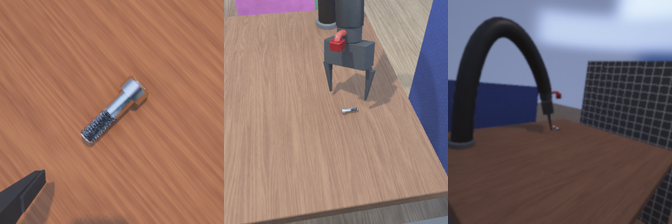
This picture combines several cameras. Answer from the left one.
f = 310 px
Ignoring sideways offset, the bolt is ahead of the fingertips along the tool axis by 1.0in.
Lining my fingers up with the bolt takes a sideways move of 0.8in to the left.
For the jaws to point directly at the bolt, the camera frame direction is up.
